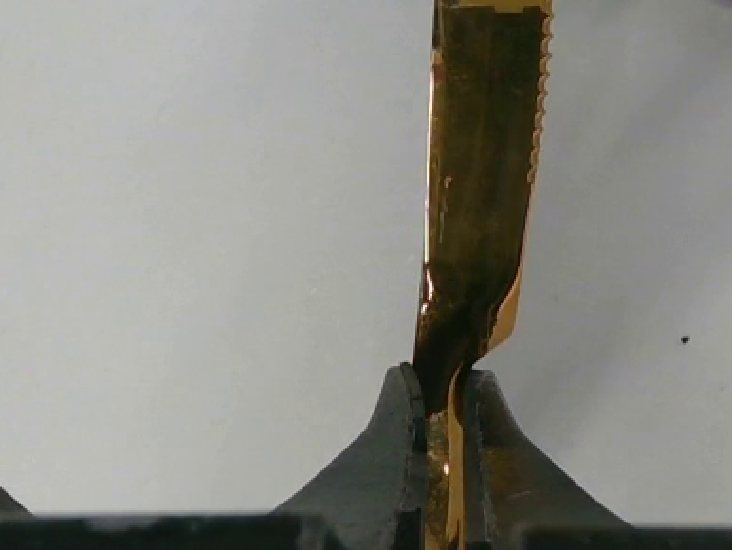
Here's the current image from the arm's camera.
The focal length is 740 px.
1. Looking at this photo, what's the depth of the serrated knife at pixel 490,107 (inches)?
From the lens, the serrated knife at pixel 490,107 is about 5.2 inches away.
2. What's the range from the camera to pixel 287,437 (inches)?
The depth of pixel 287,437 is 9.0 inches.
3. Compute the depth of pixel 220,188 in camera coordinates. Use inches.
The range from the camera to pixel 220,188 is 8.8 inches.
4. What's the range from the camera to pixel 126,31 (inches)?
From the viewpoint of this photo, pixel 126,31 is 8.8 inches away.
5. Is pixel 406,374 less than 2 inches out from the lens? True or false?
false
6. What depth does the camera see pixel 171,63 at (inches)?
Pixel 171,63 has a depth from the camera of 8.7 inches.
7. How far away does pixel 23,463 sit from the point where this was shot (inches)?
The camera sees pixel 23,463 at a depth of 9.5 inches.
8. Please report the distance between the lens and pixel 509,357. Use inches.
The estimated depth of pixel 509,357 from the camera is 8.4 inches.
